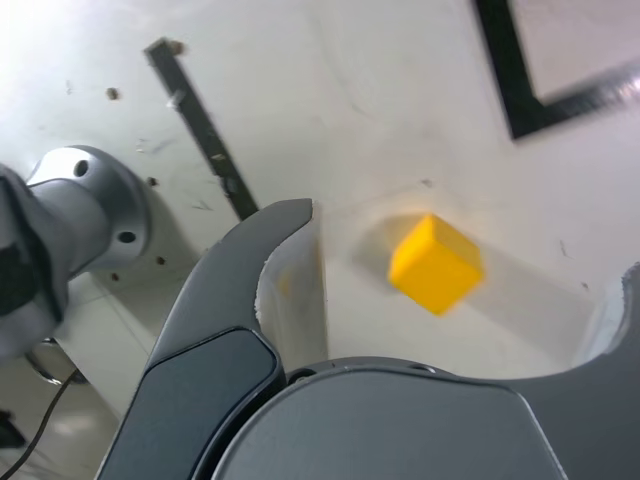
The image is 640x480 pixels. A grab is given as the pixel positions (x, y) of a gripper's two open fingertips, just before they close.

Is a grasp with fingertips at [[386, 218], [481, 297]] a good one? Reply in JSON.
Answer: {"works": true}

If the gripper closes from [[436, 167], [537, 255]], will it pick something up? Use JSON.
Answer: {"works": false, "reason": "misses"}

